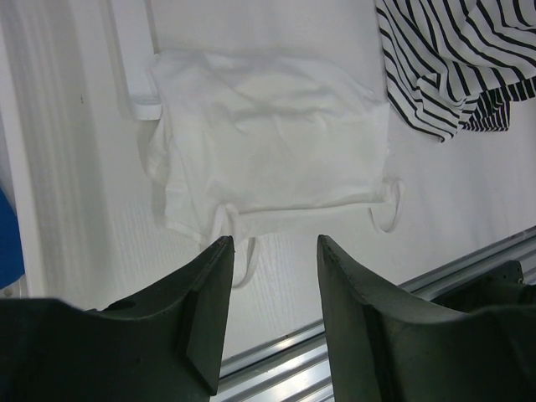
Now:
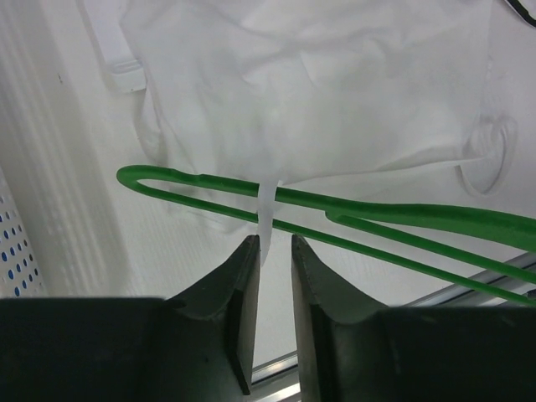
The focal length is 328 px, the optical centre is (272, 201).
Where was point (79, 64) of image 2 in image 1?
[102, 92]
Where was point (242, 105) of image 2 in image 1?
[230, 144]
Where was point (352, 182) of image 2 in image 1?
[299, 214]
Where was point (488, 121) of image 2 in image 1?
[388, 182]
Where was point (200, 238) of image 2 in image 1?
[180, 246]
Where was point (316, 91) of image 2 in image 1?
[280, 143]
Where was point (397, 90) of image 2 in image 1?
[332, 152]
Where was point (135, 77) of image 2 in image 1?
[153, 110]
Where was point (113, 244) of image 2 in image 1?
[102, 244]
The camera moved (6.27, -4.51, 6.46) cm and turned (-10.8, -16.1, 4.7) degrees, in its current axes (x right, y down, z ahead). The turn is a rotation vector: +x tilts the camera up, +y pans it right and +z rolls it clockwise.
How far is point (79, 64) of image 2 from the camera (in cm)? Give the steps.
In image 1: (102, 92)
Lens distortion: small
Without the rotation = (102, 92) rotated by (10.8, 16.1, -4.7) degrees = (188, 44)
Disparity in x = 188 - 79 = 109 px
Pixels from centre = 188 - 272 = -84 px
Depth = (focal length * move right - pixels from centre * move ahead) / disparity = (328 * 6.27 - (-84) * 6.46) / 109 = (2056.56 - (-542.64)) / 109 = 2599.2 / 109 = 23.8 cm
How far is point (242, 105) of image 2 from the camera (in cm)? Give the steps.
In image 1: (230, 144)
Lens distortion: small
Without the rotation = (230, 144) rotated by (10.8, 16.1, -4.7) degrees = (316, 77)
Disparity in x = 316 - 242 = 74 px
Pixels from centre = 316 - 272 = 44 px
Depth = (focal length * move right - pixels from centre * move ahead) / disparity = (328 * 6.27 - 44 * 6.46) / 74 = (2056.56 - 284.24) / 74 = 1772.32 / 74 = 24.0 cm
